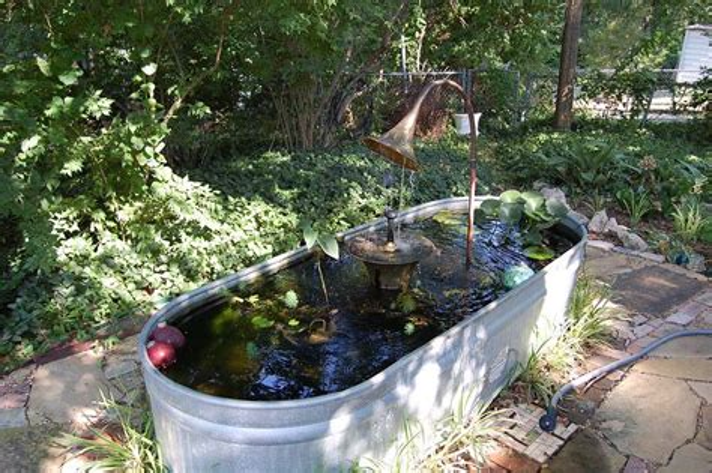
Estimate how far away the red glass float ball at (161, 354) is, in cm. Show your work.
Opposite edges: (146, 353), (176, 353)
True size ≈ 10.5 cm
Size in the image = 176 - 146 = 30 px
Focal length ≈ 530 px
Depth = focal length * true size / size in the image = 530 * 10.5 / 30 = 185.5 cm
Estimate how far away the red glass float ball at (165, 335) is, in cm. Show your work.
Opposite edges: (151, 332), (185, 341)
True size ≈ 12.9 cm
Size in the image = sqrt((185 - 151)^2 + (341 - 332)^2) = 35 px
Depth = focal length * true size / size in the image = 530 * 12.9 / 35 = 195.3 cm
